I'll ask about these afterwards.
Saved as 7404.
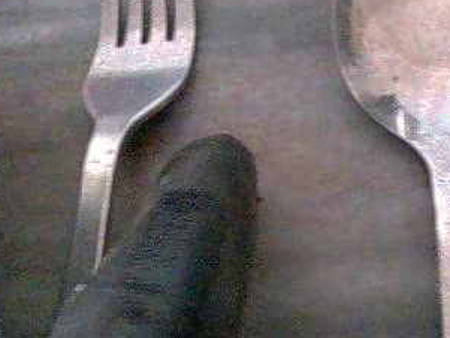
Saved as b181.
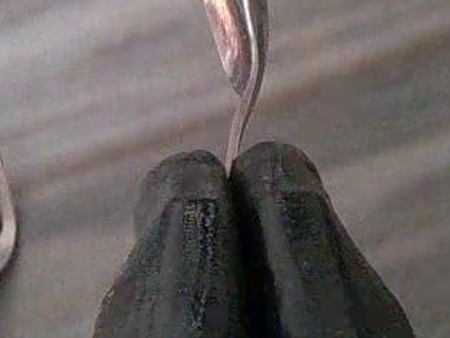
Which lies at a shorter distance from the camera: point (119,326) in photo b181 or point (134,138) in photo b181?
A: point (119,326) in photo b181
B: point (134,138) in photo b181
A

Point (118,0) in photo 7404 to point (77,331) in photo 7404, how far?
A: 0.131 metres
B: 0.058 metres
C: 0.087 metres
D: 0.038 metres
C

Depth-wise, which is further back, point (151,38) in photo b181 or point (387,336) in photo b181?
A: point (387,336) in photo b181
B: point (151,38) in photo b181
B

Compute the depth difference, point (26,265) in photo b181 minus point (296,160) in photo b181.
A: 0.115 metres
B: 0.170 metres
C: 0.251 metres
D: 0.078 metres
D

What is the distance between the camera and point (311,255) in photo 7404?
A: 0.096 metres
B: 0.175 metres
A

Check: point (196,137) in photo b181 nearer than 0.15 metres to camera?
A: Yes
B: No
B

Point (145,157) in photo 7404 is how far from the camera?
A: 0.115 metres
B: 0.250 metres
A

